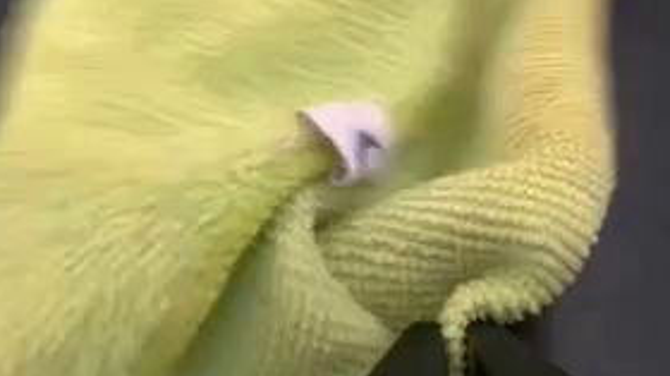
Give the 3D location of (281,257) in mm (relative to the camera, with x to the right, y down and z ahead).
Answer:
(-9, 12, 136)

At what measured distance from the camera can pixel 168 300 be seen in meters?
0.132

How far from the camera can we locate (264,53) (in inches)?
6.54

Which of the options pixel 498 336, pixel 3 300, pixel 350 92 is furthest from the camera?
pixel 350 92

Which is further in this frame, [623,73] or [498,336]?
[623,73]

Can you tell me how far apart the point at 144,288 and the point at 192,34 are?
0.062 m

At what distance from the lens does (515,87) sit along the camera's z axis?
0.160m

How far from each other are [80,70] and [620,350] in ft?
0.394

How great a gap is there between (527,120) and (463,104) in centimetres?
1.7

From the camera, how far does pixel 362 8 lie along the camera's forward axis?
16.9cm

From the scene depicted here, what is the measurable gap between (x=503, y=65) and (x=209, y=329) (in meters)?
0.082

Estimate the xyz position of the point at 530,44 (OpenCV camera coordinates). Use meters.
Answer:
(0.042, -0.031, 0.165)

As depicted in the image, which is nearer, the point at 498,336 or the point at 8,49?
the point at 498,336

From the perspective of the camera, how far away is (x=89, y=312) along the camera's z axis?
0.422 feet

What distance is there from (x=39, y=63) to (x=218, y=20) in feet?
0.126

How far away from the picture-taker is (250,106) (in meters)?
0.161

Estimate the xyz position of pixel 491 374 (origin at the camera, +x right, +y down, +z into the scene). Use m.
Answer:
(0.018, 0.021, 0.085)

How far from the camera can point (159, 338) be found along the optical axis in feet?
0.427

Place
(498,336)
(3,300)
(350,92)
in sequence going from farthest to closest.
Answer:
(350,92), (3,300), (498,336)

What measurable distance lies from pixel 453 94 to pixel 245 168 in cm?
5.0

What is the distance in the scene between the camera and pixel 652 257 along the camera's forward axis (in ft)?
0.465

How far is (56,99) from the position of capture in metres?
0.159

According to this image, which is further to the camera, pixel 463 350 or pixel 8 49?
pixel 8 49
